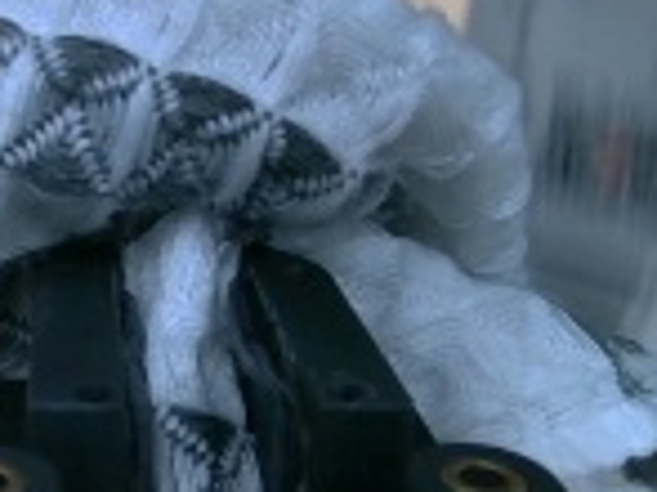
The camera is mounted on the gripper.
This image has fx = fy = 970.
How far away does the patterned cloth at (46, 190) sit from the point where this was shot? about 8.9 centimeters
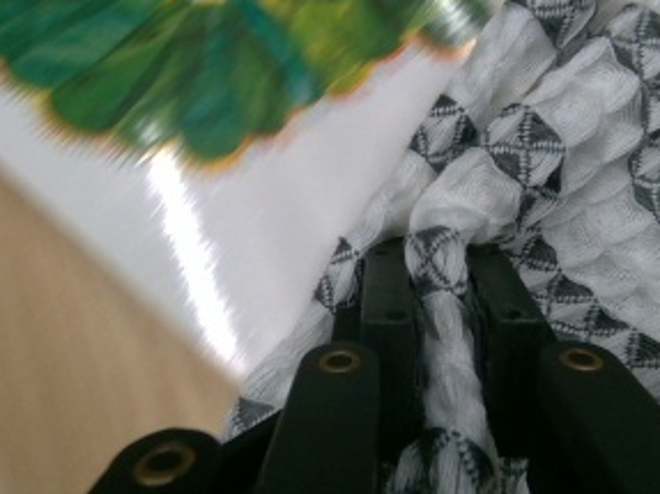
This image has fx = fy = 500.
How far away does the spot at pixel (180, 304) sit from the point where this was shot? about 12.0 centimeters
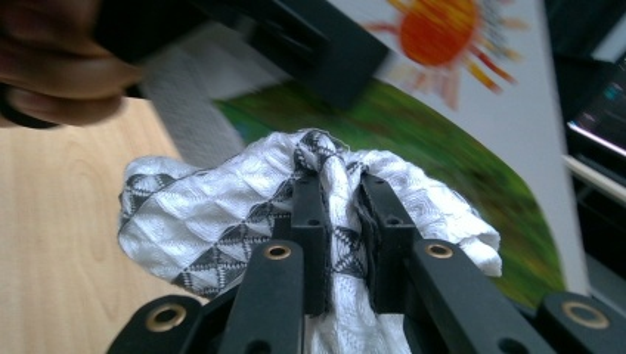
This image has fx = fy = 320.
How far away does the patterned cloth at (222, 214) sit from the point where this was shot? about 9.8 centimeters
